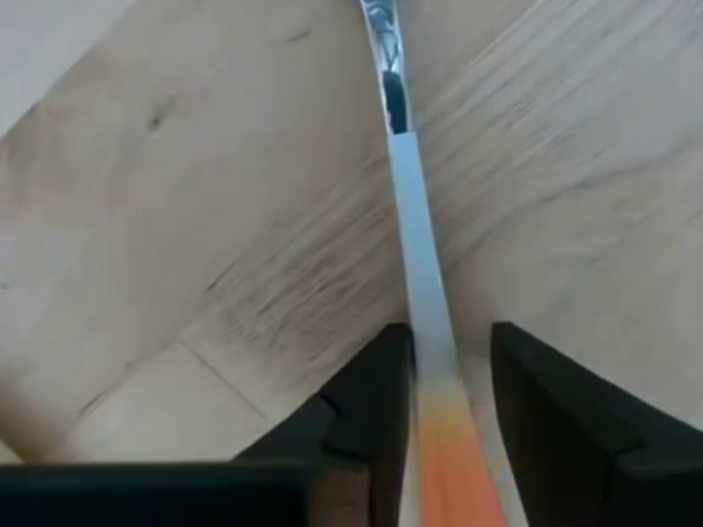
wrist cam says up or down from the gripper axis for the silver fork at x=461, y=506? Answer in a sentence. Judging by the wrist camera, the tool tip reaches alignment with the silver fork at x=461, y=506 by moving down.
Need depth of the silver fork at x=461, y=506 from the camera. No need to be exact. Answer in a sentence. The estimated depth of the silver fork at x=461, y=506 from the camera is 10 centimetres.
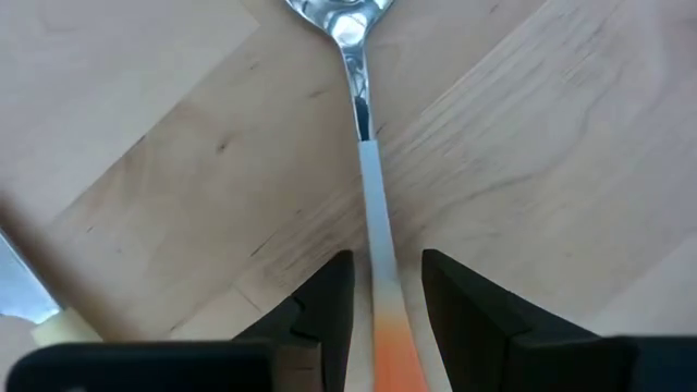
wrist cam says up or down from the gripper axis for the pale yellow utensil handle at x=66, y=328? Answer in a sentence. Judging by the wrist camera, the tool tip reaches alignment with the pale yellow utensil handle at x=66, y=328 by moving down.
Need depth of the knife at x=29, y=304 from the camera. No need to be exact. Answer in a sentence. The estimated depth of the knife at x=29, y=304 from the camera is 10 centimetres.
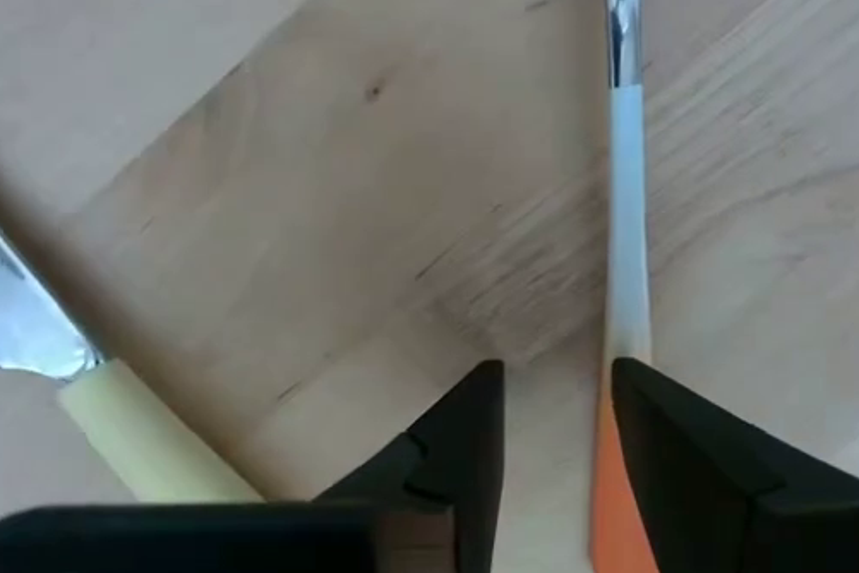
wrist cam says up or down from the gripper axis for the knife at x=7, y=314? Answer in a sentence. Judging by the wrist camera, the tool tip reaches alignment with the knife at x=7, y=314 by moving up.
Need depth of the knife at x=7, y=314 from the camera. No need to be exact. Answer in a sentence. The estimated depth of the knife at x=7, y=314 from the camera is 9 centimetres.
